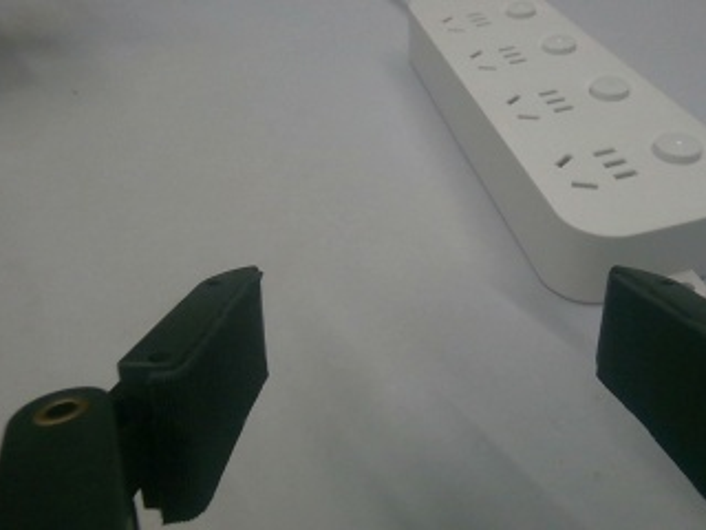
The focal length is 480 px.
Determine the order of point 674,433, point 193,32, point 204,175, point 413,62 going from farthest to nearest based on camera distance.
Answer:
point 193,32 → point 413,62 → point 204,175 → point 674,433

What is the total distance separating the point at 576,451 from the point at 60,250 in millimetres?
204

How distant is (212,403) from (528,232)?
124 millimetres

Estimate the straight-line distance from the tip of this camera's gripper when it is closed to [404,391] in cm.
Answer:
4.3

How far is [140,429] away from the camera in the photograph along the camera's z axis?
0.215ft

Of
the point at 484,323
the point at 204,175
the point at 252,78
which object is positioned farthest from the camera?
the point at 252,78

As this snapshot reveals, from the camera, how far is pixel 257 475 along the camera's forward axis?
0.428 feet

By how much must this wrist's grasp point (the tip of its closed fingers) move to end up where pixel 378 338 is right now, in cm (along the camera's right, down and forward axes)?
(-0.7, 1.7, 4.3)

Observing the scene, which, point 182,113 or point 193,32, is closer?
point 182,113

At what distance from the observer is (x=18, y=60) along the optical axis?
0.344 meters

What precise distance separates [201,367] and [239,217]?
140 millimetres

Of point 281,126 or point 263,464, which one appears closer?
point 263,464

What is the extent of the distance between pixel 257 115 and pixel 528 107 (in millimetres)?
143

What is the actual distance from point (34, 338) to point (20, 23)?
1.138 ft

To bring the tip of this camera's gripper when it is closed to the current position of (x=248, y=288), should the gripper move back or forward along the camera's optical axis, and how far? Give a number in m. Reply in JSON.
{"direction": "back", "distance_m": 0.023}

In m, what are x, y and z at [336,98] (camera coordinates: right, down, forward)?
(-0.009, -0.090, 0.261)

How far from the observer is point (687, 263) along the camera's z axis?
0.454 feet

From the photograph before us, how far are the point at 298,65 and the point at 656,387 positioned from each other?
271 millimetres

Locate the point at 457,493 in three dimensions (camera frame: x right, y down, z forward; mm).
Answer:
(27, 58, 121)

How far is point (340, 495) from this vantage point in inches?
4.89

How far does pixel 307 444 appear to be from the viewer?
13.5 cm

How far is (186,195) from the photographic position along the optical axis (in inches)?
8.60

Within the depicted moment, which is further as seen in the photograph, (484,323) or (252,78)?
(252,78)

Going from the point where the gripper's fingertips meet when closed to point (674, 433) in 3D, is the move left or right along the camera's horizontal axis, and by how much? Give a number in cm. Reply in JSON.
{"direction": "right", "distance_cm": 3.6}

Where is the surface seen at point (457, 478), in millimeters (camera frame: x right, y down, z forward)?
(27, 55, 123)

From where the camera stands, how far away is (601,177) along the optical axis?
0.475 ft

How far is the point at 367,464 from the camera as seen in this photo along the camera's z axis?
0.422 ft
